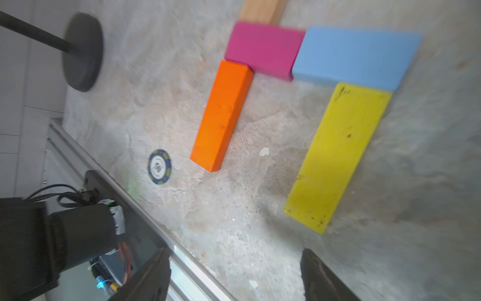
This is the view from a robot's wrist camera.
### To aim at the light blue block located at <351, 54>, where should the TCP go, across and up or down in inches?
2.8 inches right and 3.7 inches up should do it.

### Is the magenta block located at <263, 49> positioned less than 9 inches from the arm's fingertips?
Yep

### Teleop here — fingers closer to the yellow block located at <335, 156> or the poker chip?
It would be the yellow block.

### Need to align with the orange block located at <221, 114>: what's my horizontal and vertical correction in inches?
0.4 inches left and 2.1 inches up, then it's aligned.

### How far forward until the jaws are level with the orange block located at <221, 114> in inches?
About 3.4 inches along the axis.

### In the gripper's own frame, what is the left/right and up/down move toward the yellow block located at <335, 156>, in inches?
Aligning the claw with the yellow block located at <335, 156> in gripper coordinates takes 2.5 inches right and 1.6 inches up.

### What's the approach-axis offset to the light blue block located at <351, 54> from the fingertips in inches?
Approximately 2.2 inches.

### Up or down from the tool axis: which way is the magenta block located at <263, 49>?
In the tool frame, pointing straight at the magenta block located at <263, 49> requires the gripper to move up.

